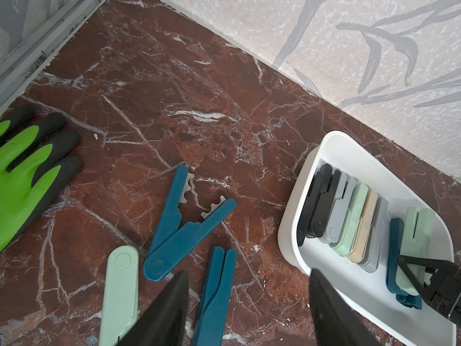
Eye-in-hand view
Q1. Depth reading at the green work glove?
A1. 22.1 centimetres

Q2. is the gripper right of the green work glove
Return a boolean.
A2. true

